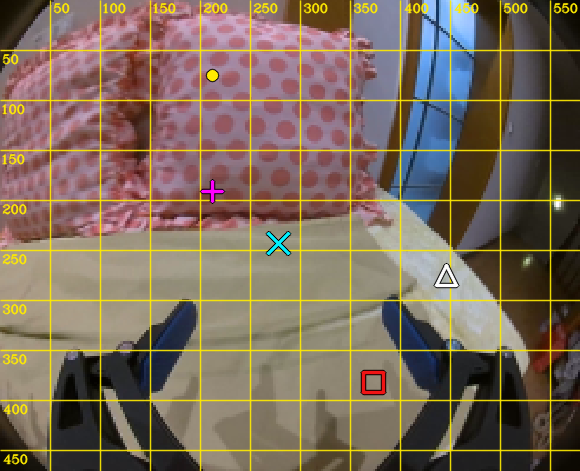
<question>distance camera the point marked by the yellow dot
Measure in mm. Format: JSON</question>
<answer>{"estimate_mm": 245}</answer>
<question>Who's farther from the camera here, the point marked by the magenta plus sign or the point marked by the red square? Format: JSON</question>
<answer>{"estimate": "point marked by the magenta plus sign"}</answer>
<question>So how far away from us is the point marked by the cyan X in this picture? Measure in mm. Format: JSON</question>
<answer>{"estimate_mm": 314}</answer>
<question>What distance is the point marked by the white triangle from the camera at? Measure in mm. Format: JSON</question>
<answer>{"estimate_mm": 302}</answer>
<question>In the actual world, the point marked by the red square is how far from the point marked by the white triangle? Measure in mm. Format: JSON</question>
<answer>{"estimate_mm": 237}</answer>
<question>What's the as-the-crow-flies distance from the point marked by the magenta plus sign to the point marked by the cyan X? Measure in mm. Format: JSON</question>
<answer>{"estimate_mm": 126}</answer>
